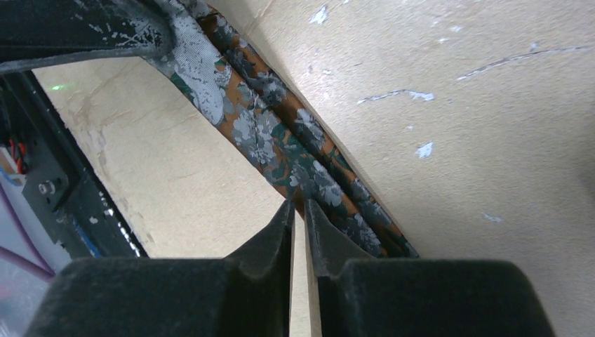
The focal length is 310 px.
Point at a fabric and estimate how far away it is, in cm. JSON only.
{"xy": [215, 68], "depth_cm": 13.9}
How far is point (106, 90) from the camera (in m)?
0.214
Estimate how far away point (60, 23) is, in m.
0.112
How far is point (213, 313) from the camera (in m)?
0.031
